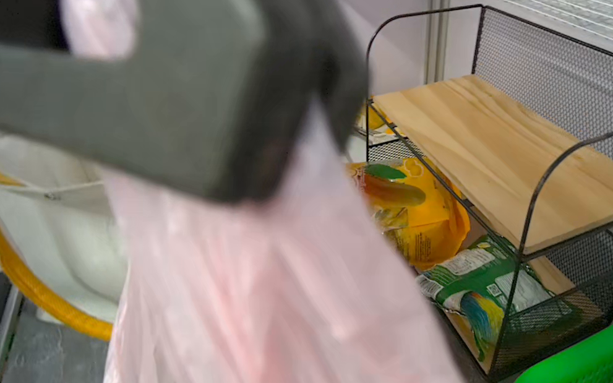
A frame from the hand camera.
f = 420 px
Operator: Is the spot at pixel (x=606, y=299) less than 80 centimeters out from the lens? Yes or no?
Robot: yes
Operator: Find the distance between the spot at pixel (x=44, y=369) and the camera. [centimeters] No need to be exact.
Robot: 48 centimeters
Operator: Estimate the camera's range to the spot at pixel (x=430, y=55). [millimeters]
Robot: 835 millimeters
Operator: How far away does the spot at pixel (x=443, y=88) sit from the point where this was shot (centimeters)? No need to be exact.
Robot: 52 centimeters
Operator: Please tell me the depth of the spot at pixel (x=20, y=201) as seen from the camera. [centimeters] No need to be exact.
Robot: 39 centimeters
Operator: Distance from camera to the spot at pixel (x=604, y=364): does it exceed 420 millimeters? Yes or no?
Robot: no
